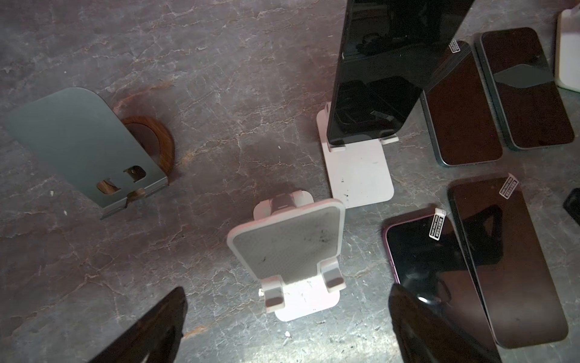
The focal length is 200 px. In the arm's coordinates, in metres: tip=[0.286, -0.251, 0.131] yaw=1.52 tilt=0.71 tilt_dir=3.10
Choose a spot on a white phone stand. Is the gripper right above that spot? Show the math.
White phone stand: at (287, 246)
Going straight down, the gripper lands at: (286, 275)
Error right in the image ≈ 0.001 m
Error up in the image ≈ 0.021 m
Image right, in the arm's axes = (cos(yaw), sin(yaw)) = (cos(1.52), sin(1.52)) = (0.051, 0.999)
Image up, in the arm's axes = (-sin(yaw), cos(yaw)) = (-0.999, 0.051)
Move = error right · image right + error up · image up = 0.001 · (0.051, 0.999) + 0.021 · (-0.999, 0.051) = (-0.021, 0.002) m
New position = tip + move = (0.286, -0.251) + (-0.021, 0.002) = (0.265, -0.249) m
Distance to move = √((-0.021)² + 0.002²) = 0.021 m
Lined up (within 0.02 m)? 0.021 ≥ 0.02, so no
